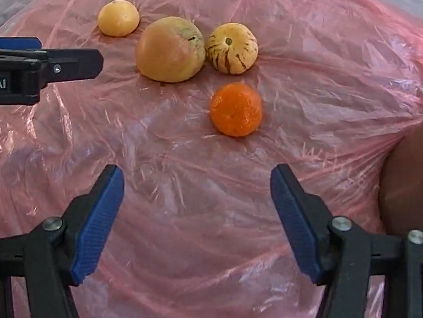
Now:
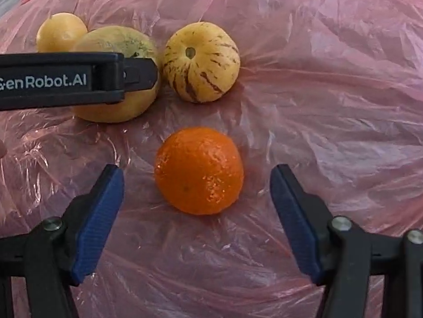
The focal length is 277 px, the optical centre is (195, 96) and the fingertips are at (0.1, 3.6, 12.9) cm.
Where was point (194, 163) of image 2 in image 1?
[238, 101]
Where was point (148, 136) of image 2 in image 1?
[197, 91]
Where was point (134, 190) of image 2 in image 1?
[191, 122]
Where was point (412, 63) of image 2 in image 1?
[367, 64]
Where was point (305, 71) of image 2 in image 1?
[298, 61]
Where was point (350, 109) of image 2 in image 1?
[324, 85]
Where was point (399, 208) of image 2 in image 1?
[353, 143]
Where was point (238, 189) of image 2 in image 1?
[258, 123]
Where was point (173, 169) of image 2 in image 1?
[224, 104]
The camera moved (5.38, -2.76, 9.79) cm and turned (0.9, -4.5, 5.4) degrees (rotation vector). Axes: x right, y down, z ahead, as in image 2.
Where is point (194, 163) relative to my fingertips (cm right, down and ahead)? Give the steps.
In image 1: (238, 101)
Lens distortion: small
With the camera's turn undone = (238, 101) rotated by (-0.9, 4.5, -5.4) degrees = (261, 100)
Disparity in x = 261 - 194 = 67 px
Pixels from centre = 261 - 195 = 66 px
Depth = (focal length · move right - pixels from centre · move ahead) / disparity = (277 · 5.38 - 66 · 9.79) / 67 = (1490.26 - 646.14) / 67 = 844.12 / 67 = 12.6 cm
Right of the camera = (x - centre x) · depth / focal length = (194 - 195) · 12.6 / 277 = 0.0 cm
Down from the camera = (y - centre y) · depth / focal length = (163 - 96) · 12.6 / 277 = 3.0 cm
From the fingertips = (right, down, depth) - fingertips = (0.0, 3.0, 12.6) - (0.1, 3.6, 12.9) = (-0.1, -0.6, -0.3) cm
Would the fingertips close on that exact spot? yes
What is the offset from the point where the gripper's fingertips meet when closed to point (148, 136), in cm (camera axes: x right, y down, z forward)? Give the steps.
In image 1: (197, 91)
Lens distortion: small
With the camera's turn undone = (197, 91) rotated by (-0.9, 4.5, -5.4) degrees = (219, 94)
Disparity in x = 219 - 148 = 71 px
Pixels from centre = 219 - 195 = 24 px
Depth = (focal length · move right - pixels from centre · move ahead) / disparity = (277 · 5.38 - 24 · 9.79) / 71 = (1490.26 - 234.96) / 71 = 1255.3 / 71 = 17.7 cm
Right of the camera = (x - centre x) · depth / focal length = (148 - 195) · 17.7 / 277 = -3.0 cm
Down from the camera = (y - centre y) · depth / focal length = (136 - 96) · 17.7 / 277 = 2.6 cm
From the fingertips = (right, down, depth) - fingertips = (-3.0, 2.6, 17.7) - (0.1, 3.6, 12.9) = (-3.1, -1.0, 4.8) cm
Would the fingertips close on that exact spot? no
